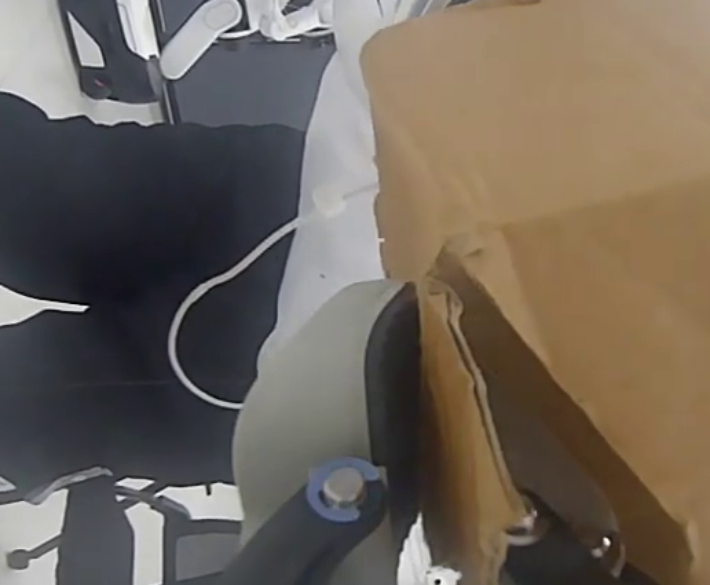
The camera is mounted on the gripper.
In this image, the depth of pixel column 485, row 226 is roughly 3 in.
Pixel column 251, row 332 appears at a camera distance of 28 in.
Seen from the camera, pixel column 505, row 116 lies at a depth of 4 in.
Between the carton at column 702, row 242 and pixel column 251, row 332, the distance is 26 in.
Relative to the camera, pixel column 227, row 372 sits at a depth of 28 in.
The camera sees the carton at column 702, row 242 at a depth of 3 in.
